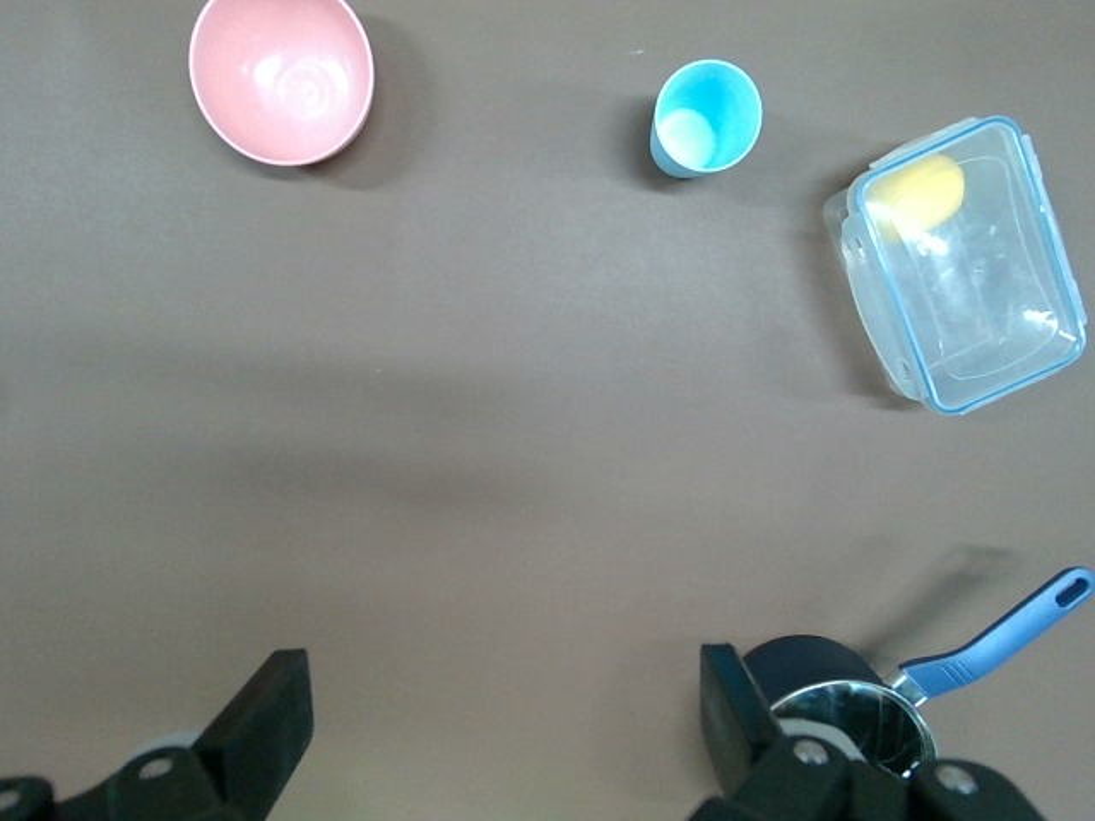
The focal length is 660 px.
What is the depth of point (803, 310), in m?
0.570
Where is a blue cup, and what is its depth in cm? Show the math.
Location: (709, 112)
Opposite edges: (706, 60), (706, 173)
Apparent size = 173 - 60 = 113 px
Physical size ≈ 8.6 cm
Distance from the camera = focal length × physical size / apparent size = 660 × 8.6 / 113 = 50.2 cm
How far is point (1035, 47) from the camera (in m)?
0.537
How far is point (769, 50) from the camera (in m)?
0.534
